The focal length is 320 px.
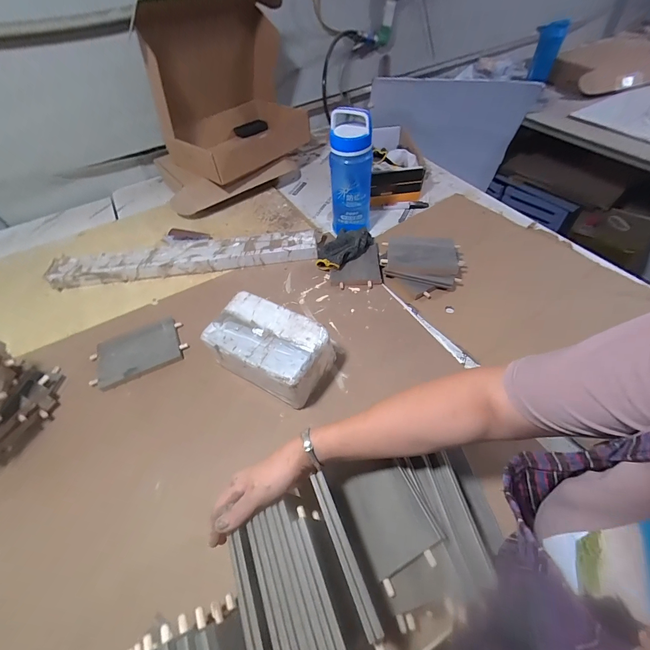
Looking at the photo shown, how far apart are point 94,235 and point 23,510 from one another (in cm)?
73.7

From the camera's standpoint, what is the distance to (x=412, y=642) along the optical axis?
37.0 centimetres

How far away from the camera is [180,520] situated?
472mm

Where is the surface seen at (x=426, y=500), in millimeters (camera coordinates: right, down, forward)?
(121, 211, 380)

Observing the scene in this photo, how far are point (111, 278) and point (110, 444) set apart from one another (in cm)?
43.3

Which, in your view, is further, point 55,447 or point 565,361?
point 55,447

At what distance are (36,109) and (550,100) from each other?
5.964 ft

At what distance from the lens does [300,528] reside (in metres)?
0.351

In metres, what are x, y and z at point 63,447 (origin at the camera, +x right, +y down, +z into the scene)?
(-0.445, 0.209, 0.539)

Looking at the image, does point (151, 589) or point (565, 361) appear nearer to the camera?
point (565, 361)

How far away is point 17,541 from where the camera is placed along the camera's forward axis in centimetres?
45.7

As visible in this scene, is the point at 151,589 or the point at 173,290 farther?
the point at 173,290

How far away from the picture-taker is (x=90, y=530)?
1.527 ft

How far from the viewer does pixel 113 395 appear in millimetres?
593

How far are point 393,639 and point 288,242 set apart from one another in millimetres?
734

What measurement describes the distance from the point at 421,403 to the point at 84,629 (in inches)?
19.74

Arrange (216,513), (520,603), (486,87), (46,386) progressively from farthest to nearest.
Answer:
(486,87) > (46,386) > (216,513) > (520,603)

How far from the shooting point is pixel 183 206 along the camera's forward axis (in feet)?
3.078

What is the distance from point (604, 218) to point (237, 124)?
152.7cm

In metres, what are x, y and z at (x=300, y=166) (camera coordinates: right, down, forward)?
(-0.091, -0.584, 1.169)

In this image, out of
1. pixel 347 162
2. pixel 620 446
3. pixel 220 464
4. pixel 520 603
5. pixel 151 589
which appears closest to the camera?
pixel 620 446

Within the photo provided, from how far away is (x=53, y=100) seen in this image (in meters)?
0.851

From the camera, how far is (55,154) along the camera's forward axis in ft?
3.139
